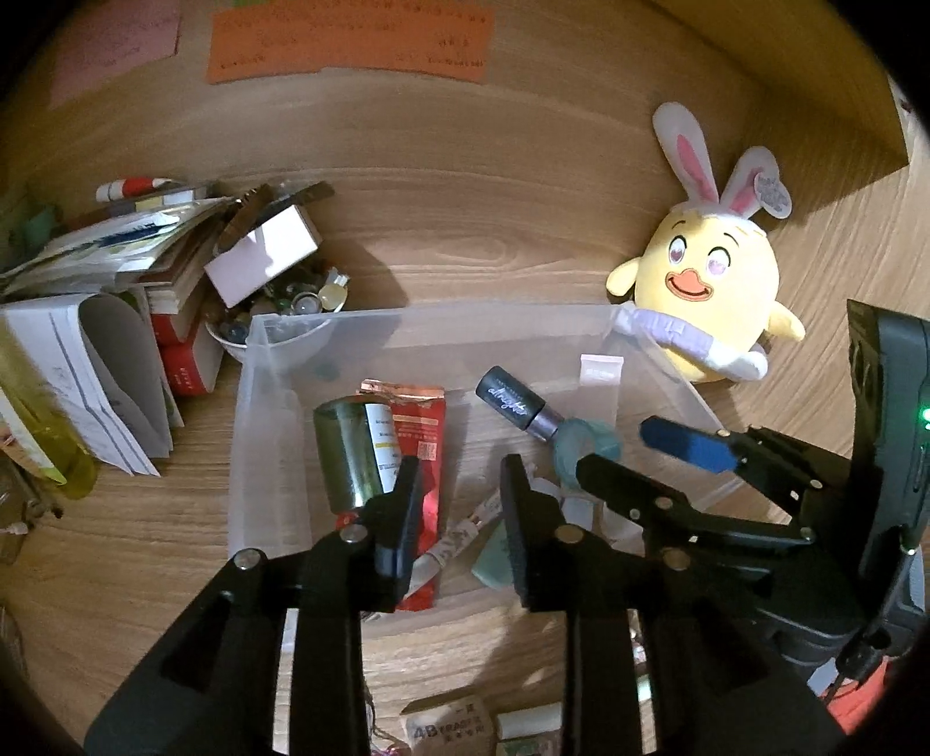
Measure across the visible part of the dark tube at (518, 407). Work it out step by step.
Actual size ≈ 2.6 cm
Opposite edges: (508, 421), (532, 390)
Apparent size = √((532 - 508)² + (421 - 390)²) = 39 px
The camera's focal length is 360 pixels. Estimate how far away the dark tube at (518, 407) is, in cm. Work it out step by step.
Depth = focal length · actual size / apparent size = 360 · 2.6 / 39 = 24.0 cm
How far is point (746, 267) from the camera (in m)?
0.230
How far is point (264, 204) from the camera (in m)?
0.179
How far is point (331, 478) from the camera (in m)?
0.152
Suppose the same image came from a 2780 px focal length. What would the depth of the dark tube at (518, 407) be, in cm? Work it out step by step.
Depth = focal length · actual size / apparent size = 2780 · 2.6 / 39 = 185.3 cm
